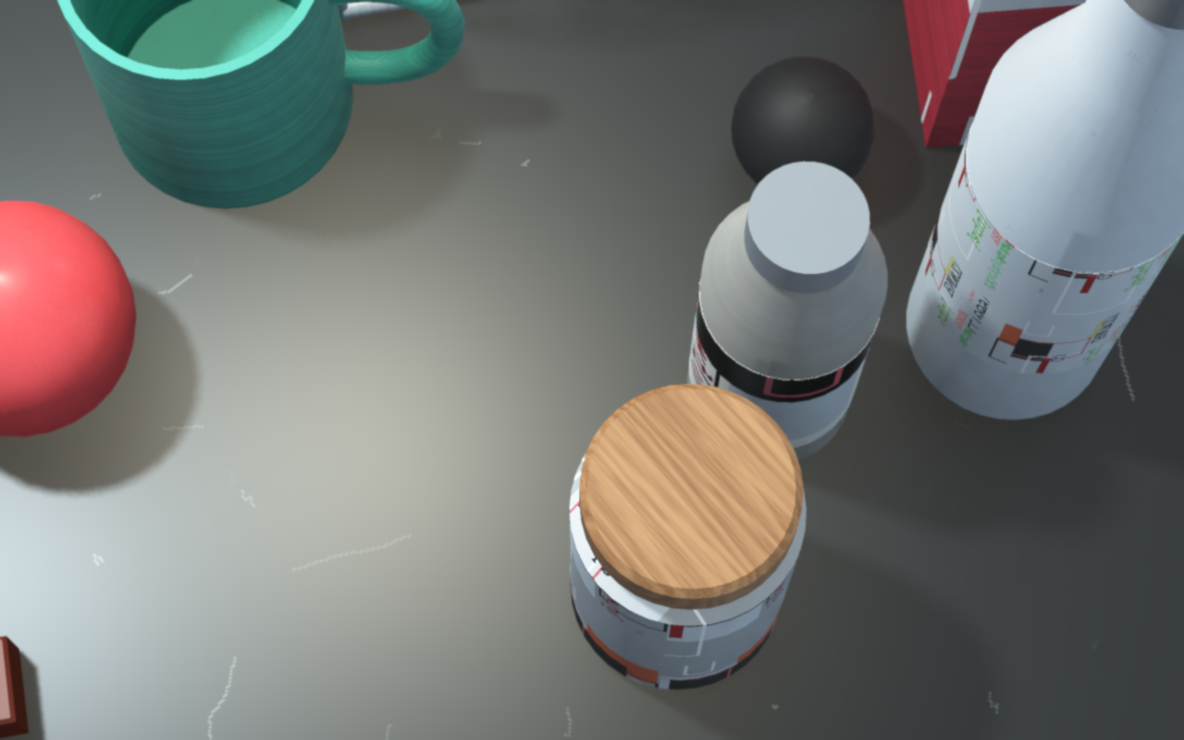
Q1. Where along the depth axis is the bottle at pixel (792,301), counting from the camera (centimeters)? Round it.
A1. 59 centimeters

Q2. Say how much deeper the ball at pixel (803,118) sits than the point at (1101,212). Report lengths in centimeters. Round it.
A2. 12 centimeters

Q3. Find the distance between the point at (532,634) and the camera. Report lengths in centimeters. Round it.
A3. 67 centimeters

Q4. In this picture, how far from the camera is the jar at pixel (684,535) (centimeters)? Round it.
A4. 57 centimeters

